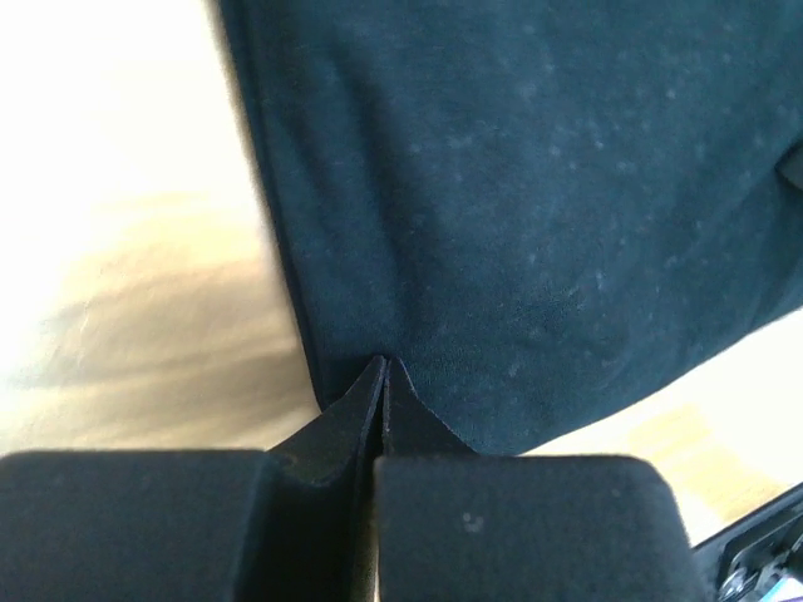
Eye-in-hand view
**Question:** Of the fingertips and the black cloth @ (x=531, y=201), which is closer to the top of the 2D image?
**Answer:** the black cloth @ (x=531, y=201)

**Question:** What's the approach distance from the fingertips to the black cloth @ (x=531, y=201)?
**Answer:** 4.2cm

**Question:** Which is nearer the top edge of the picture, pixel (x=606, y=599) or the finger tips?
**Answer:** the finger tips

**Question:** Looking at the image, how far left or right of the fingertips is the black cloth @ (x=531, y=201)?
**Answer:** right by 4.6cm

